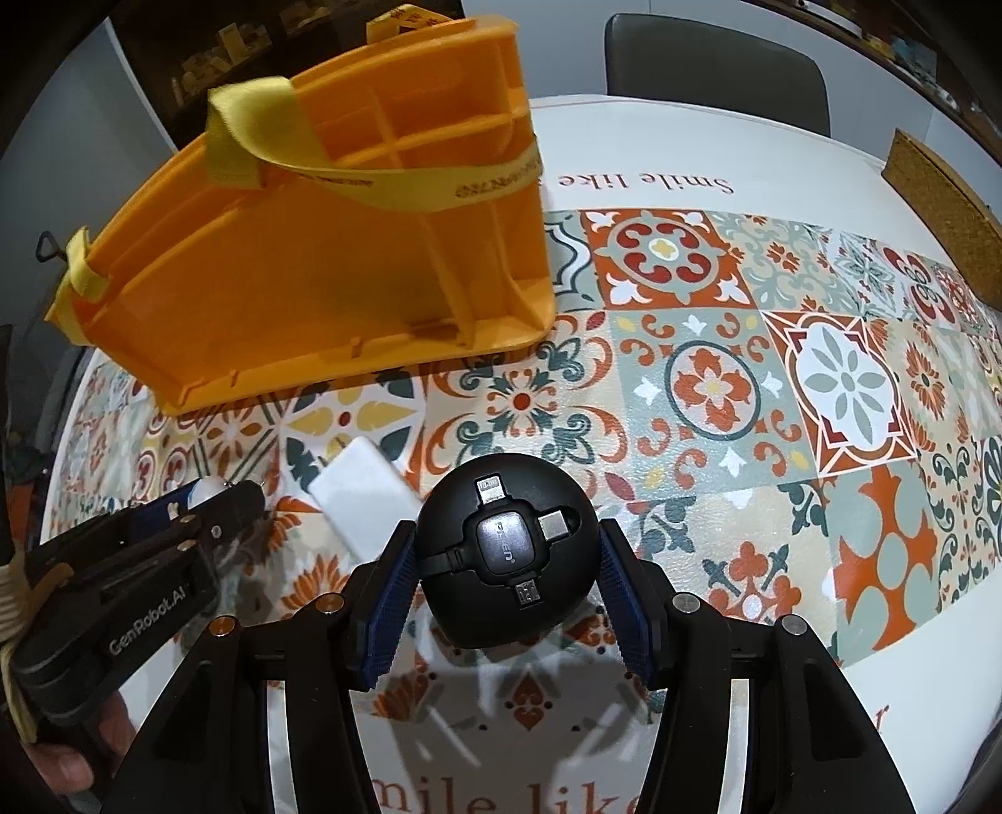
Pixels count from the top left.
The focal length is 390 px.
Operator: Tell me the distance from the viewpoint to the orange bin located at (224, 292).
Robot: 132 mm
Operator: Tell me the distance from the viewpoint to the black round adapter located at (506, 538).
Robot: 99 mm
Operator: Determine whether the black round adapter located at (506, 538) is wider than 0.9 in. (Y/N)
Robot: Y
